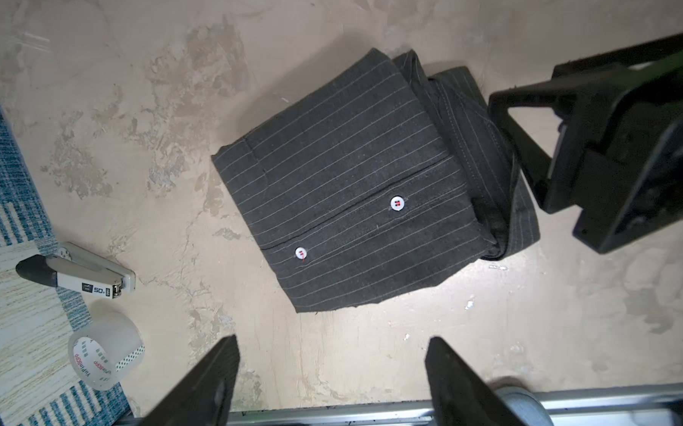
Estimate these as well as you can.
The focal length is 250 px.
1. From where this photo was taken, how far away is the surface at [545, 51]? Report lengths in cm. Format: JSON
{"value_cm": 23.0}
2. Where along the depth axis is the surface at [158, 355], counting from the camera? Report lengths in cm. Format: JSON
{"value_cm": 41.0}
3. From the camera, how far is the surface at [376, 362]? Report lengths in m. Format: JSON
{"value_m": 0.331}
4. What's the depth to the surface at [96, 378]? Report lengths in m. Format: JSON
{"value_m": 0.390}
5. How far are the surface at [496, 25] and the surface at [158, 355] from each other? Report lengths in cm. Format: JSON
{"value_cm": 60.8}
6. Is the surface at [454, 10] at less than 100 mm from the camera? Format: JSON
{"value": false}
